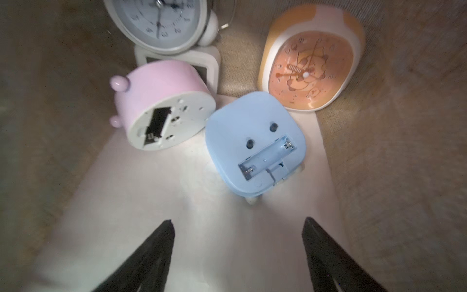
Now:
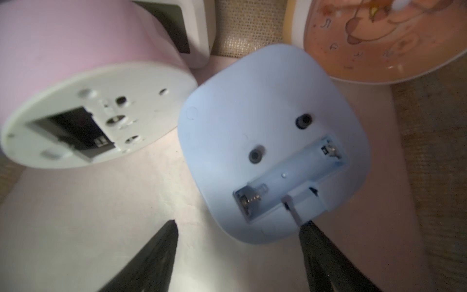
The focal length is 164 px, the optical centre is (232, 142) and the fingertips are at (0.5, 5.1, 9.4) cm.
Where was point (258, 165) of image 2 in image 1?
[251, 149]
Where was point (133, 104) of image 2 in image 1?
[187, 111]
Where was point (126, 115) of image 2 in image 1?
[180, 117]
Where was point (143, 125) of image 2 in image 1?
[182, 127]
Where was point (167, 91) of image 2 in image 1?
[202, 108]
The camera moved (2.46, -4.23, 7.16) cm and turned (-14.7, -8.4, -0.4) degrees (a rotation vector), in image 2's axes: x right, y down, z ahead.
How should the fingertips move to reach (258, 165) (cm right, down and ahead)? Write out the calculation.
In image 1: (251, 149)
Lens distortion: small
Corrected for the turn = (251, 149) rotated by (14.7, 8.4, 0.4) degrees = (277, 106)
Parallax in y = 106 - 165 = -59 px
Pixels from centre = 106 - 142 = -36 px
Depth = (focal length × move down - pixels from centre × move ahead) / parallax = (164 × (-4.23) - (-36) × 7.16) / (-59) = (-693.72 - (-257.76)) / (-59) = -435.96 / (-59) = 7.4 cm
Right of the camera = (x - centre x) × depth / focal length = (258 - 232) × 7.4 / 164 = 1.2 cm
Down from the camera = (y - centre y) × depth / focal length = (165 - 142) × 7.4 / 164 = 1.0 cm
Offset = (right, down, depth) - fingertips = (1.2, 1.0, 7.4) - (0.5, 5.1, 9.4) = (0.7, -4.1, -2.0) cm
Between the fingers? no
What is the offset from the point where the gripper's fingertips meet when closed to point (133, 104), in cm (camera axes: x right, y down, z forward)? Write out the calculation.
In image 1: (187, 111)
Lens distortion: small
Corrected for the turn = (187, 111) rotated by (14.7, 8.4, 0.4) degrees = (210, 66)
Parallax in x = 210 - 133 = 77 px
Pixels from centre = 210 - 232 = -22 px
Depth = (focal length × move right - pixels from centre × move ahead) / parallax = (164 × 2.46 - (-22) × 7.16) / 77 = (403.44 - (-157.52)) / 77 = 560.96 / 77 = 7.3 cm
Right of the camera = (x - centre x) × depth / focal length = (133 - 232) × 7.3 / 164 = -4.4 cm
Down from the camera = (y - centre y) × depth / focal length = (104 - 142) × 7.3 / 164 = -1.7 cm
Offset = (right, down, depth) - fingertips = (-4.4, -1.7, 7.3) - (0.5, 5.1, 9.4) = (-4.9, -6.8, -2.1) cm
Between the fingers? no
